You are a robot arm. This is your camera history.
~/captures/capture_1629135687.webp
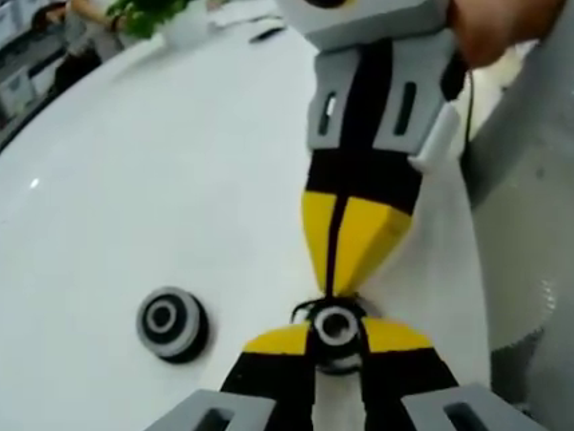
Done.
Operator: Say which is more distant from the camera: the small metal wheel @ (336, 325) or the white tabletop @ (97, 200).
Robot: the white tabletop
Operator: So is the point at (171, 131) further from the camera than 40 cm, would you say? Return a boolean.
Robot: false
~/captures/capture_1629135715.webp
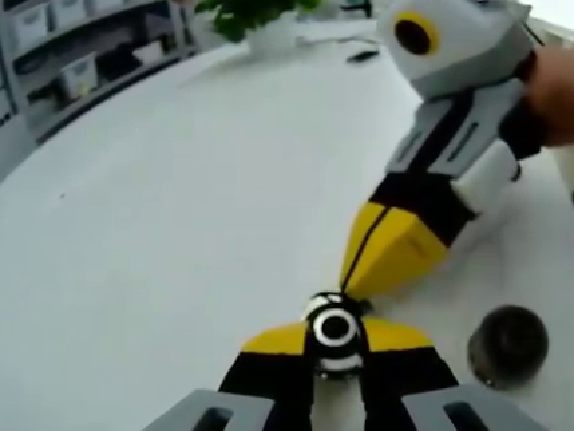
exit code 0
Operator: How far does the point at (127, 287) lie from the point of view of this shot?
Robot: roughly 18.7 cm
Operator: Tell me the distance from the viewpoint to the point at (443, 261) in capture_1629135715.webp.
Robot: roughly 15.5 cm
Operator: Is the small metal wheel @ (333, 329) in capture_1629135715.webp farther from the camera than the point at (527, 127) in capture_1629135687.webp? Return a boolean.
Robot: false
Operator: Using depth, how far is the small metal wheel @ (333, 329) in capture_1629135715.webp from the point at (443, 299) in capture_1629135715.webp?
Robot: roughly 6.7 cm
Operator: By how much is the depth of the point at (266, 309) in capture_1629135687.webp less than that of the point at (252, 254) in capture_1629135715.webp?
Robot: 3.5 cm
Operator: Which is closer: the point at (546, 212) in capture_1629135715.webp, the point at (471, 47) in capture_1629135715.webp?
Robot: the point at (471, 47) in capture_1629135715.webp
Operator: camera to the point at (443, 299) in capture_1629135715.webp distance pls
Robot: roughly 13.8 cm
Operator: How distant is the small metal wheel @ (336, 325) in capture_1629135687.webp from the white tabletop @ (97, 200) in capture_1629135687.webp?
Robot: roughly 27.0 cm
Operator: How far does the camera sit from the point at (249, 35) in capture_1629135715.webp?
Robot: roughly 67.0 cm
